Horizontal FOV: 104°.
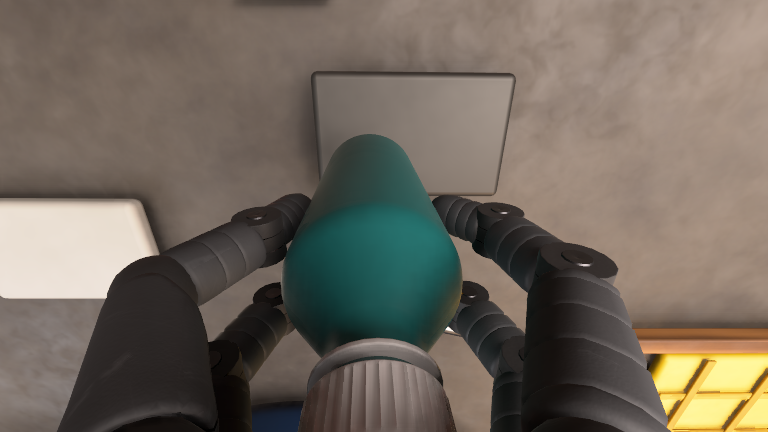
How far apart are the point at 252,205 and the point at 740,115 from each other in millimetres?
643

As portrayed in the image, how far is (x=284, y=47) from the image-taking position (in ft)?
1.115

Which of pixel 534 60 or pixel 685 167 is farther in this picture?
pixel 685 167

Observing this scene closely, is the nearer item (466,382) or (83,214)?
(83,214)

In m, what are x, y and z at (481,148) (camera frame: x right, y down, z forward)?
(0.112, -0.078, 0.345)

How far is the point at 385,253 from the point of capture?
0.256 ft

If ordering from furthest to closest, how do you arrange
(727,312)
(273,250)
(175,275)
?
(727,312) > (273,250) > (175,275)

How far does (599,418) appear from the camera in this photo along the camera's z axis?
0.041 meters

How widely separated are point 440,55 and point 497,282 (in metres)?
0.341

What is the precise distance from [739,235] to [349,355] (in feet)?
2.175

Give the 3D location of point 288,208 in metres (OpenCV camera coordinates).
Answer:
(-0.035, -0.003, 0.111)

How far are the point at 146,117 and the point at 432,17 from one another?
0.362 meters

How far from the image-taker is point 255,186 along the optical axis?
408 mm

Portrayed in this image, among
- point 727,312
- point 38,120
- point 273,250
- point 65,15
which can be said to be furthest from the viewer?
point 727,312

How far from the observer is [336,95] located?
320 millimetres

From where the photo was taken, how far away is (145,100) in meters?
0.361

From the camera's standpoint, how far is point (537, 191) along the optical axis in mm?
415

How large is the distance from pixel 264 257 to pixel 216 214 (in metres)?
0.383

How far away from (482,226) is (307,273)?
62 millimetres

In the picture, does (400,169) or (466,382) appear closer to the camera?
(400,169)

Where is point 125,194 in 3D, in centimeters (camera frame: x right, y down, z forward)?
(-35.4, -2.9, 41.1)

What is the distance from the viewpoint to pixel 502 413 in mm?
80

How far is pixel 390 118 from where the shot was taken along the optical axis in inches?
12.99
